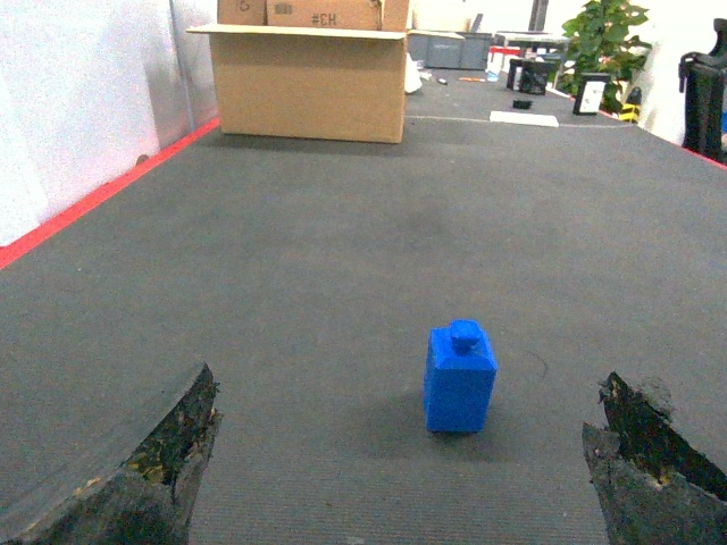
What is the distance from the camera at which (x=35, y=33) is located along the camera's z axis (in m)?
0.68

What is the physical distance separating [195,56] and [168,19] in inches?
6.55

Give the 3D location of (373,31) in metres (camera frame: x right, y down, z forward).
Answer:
(-0.005, -0.578, 1.037)

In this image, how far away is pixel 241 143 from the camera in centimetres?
110.4

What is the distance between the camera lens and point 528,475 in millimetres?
339

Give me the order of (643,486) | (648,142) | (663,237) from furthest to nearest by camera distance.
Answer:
(648,142)
(663,237)
(643,486)

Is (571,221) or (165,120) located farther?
(165,120)

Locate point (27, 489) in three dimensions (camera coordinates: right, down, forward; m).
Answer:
(-0.222, 0.131, 0.293)

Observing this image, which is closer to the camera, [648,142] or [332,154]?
[332,154]

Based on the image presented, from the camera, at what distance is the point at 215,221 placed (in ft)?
2.34

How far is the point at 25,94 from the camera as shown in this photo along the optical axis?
2.173 feet

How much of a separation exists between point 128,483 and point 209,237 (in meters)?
0.64

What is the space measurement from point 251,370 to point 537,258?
0.42 m

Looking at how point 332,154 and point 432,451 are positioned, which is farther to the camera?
point 332,154

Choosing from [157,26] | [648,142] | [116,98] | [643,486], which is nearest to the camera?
[643,486]

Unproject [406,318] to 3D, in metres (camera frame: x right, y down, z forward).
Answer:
(0.033, 0.037, 0.500)

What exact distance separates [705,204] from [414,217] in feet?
1.91

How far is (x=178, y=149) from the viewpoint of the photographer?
1.06 metres

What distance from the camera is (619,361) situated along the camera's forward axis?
45.1 centimetres

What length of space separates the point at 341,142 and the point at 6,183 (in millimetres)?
694

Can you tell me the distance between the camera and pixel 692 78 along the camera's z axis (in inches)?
71.61

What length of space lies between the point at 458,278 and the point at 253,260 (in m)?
0.27

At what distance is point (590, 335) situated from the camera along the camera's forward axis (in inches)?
19.21
